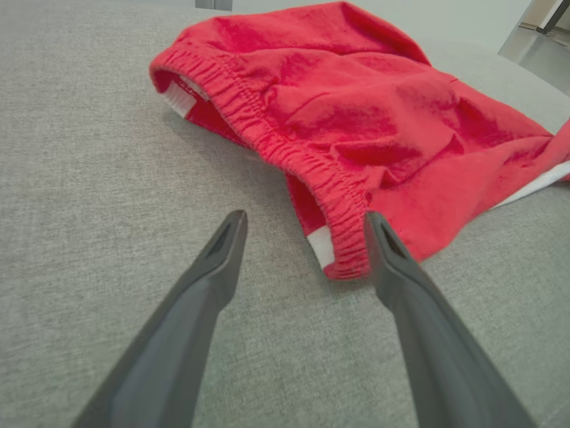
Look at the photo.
lens-to-spot at pixel (184, 147) distance: 17 cm
lens-to-elastic waistband located at (297, 157) distance: 14 cm
lens-to-spot at pixel (162, 322) distance: 7 cm
